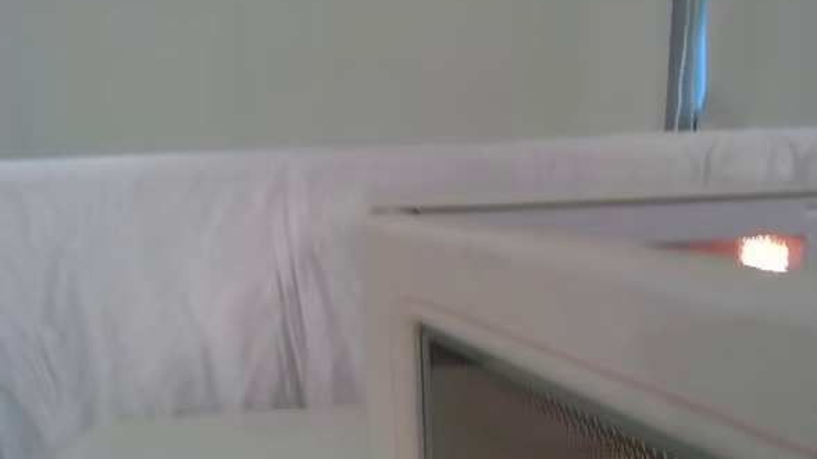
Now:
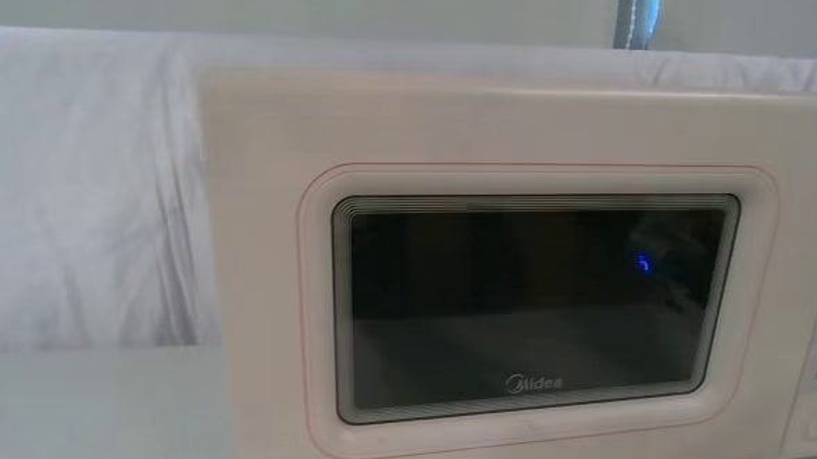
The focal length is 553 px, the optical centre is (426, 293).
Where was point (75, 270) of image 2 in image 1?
[209, 345]
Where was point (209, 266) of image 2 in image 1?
[317, 338]
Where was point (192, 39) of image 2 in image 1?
[306, 153]
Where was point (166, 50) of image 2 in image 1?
[286, 163]
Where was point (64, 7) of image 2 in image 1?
[193, 125]
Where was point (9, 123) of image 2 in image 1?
[164, 228]
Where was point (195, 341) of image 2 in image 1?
[305, 404]
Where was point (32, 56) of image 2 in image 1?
[184, 175]
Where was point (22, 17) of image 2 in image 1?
[162, 135]
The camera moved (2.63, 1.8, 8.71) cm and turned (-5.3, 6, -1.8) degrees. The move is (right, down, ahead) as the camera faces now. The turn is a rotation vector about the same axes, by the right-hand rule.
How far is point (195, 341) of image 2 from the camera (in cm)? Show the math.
Match in image 1: (305, 404)
Lens distortion: small
Without the rotation = (305, 404) rotated by (5.3, -6, 1.8) degrees = (242, 349)
Parallax in x = 242 − 195 = 47 px
Pixels from centre = 242 − 426 = -184 px
Depth = (focal length × move right − pixels from centre × move ahead) ÷ parallax = (553 × 2.63 − (-184) × 8.71) ÷ 47 = (1454.39 − (-1602.64)) ÷ 47 = 3057.03 ÷ 47 = 65.0 cm
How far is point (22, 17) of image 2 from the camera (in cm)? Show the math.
Match in image 1: (162, 135)
Lens distortion: small
Without the rotation = (162, 135) rotated by (5.3, -6, 1.8) degrees = (83, 57)
Parallax in x = 83 − 22 = 61 px
Pixels from centre = 83 − 426 = -343 px
Depth = (focal length × move right − pixels from centre × move ahead) ÷ parallax = (553 × 2.63 − (-343) × 8.71) ÷ 61 = (1454.39 − (-2987.53)) ÷ 61 = 4441.92 ÷ 61 = 72.8 cm
